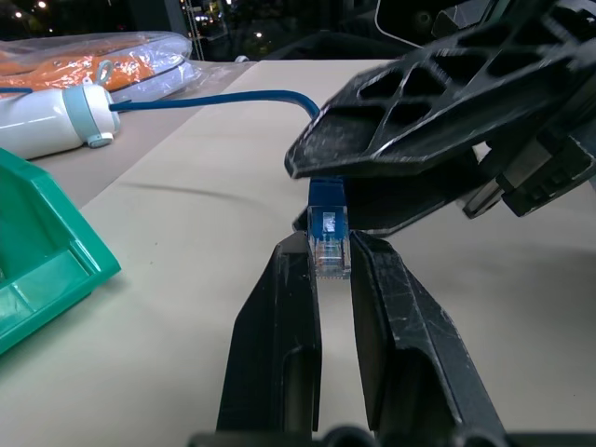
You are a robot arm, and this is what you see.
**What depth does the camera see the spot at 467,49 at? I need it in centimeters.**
Around 8.9 centimeters.

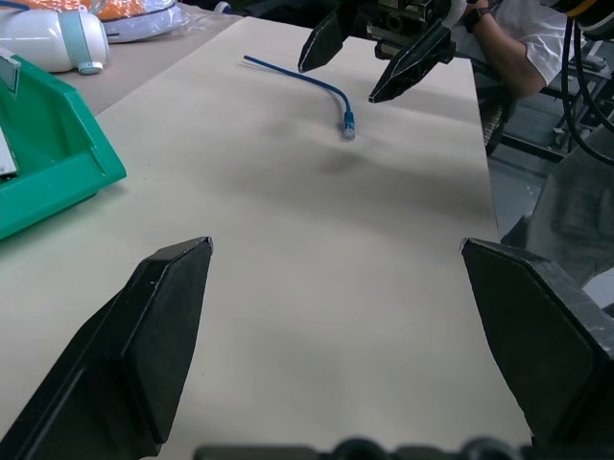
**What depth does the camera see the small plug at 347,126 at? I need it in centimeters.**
Around 37.9 centimeters.

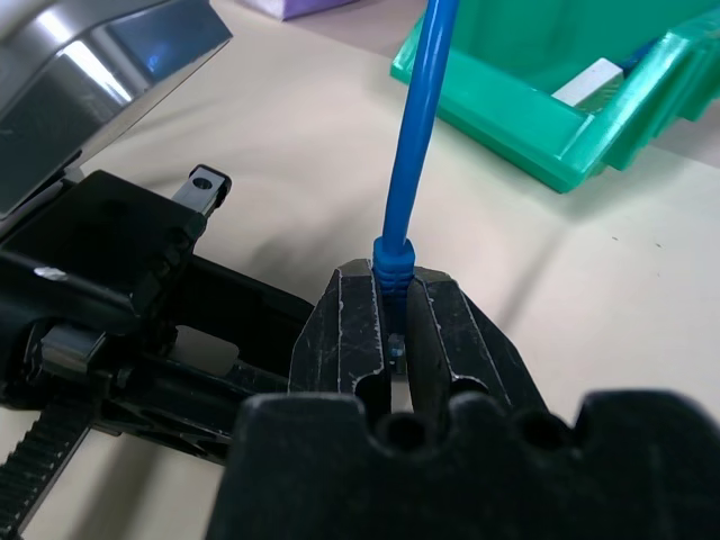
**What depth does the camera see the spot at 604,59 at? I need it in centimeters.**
Around 25.1 centimeters.

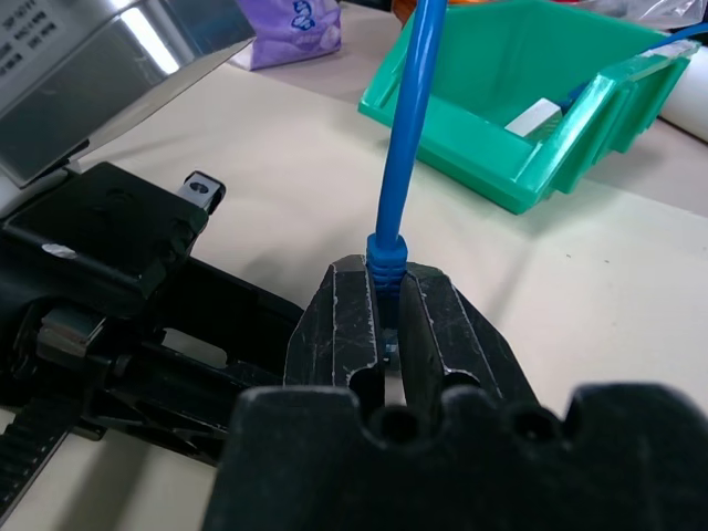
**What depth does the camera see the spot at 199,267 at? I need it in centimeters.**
Around 12.6 centimeters.

